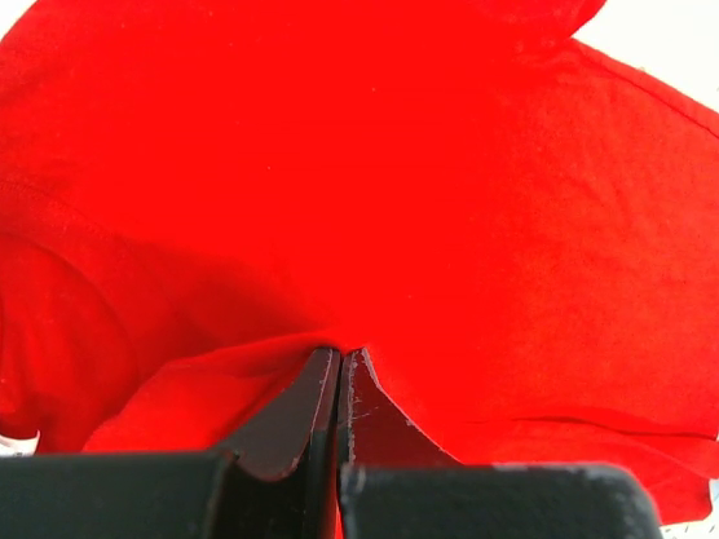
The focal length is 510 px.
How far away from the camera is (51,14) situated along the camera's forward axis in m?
0.180

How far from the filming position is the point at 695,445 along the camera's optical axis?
0.452 m

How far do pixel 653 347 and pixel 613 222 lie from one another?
12.6 cm

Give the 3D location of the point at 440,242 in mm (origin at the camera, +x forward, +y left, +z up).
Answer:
(280, -45, 15)

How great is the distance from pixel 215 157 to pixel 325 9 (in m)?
0.081

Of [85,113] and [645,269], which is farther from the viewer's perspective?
[645,269]

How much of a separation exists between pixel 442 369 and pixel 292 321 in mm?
104

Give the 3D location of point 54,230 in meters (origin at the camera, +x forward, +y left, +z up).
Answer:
(0.195, 0.118, 0.015)

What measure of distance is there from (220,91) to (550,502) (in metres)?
0.213

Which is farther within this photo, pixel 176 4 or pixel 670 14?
pixel 670 14

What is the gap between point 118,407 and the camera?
223mm

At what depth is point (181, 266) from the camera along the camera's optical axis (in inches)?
8.74

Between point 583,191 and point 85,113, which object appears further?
point 583,191

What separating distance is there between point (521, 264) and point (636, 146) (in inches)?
4.70

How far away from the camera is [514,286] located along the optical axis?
0.314 meters

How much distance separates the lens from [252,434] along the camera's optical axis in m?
0.081

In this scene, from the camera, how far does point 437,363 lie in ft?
0.986

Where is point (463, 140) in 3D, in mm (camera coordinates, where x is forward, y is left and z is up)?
(271, -56, 70)

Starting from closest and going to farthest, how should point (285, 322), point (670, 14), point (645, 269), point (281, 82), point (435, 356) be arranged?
point (281, 82) < point (285, 322) < point (435, 356) < point (670, 14) < point (645, 269)

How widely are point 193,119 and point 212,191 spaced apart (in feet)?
0.101

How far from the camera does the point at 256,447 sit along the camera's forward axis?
7.5 cm

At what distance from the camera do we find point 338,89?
0.767ft

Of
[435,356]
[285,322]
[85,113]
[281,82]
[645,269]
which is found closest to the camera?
[85,113]
